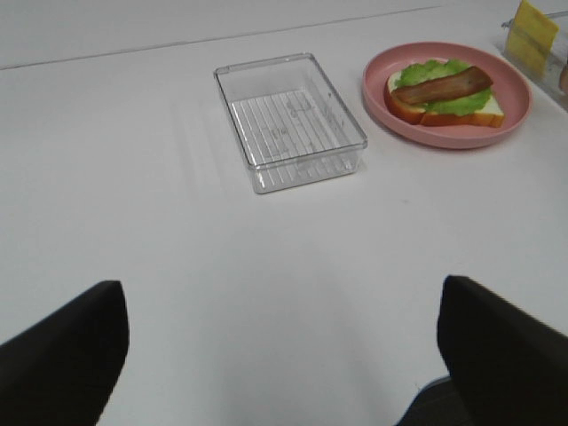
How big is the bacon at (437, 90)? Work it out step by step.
Real span ≈ 11.8 cm
Endpoints: (402, 101), (487, 75)
Span in pixels = √((487 − 402)² + (101 − 75)²) = 89 px
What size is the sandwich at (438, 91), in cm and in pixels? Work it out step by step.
Real span ≈ 13.3 cm
Endpoints: (384, 90), (492, 93)
Span in pixels = √((492 − 384)² + (93 − 90)²) = 108 px
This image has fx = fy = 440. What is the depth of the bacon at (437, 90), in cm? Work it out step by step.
Depth = focal length × real span / span in pixels = 440 × 11.8 / 89 = 58.3 cm
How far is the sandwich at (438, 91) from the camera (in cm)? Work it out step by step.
Depth = focal length × real span / span in pixels = 440 × 13.3 / 108 = 54.2 cm
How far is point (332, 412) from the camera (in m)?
0.331
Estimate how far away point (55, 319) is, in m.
0.094
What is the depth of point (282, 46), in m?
0.684
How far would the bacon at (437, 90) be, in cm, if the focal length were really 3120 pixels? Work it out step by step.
Depth = focal length × real span / span in pixels = 3120 × 11.8 / 89 = 413.7 cm
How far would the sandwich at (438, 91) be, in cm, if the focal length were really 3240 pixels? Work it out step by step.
Depth = focal length × real span / span in pixels = 3240 × 13.3 / 108 = 399.0 cm
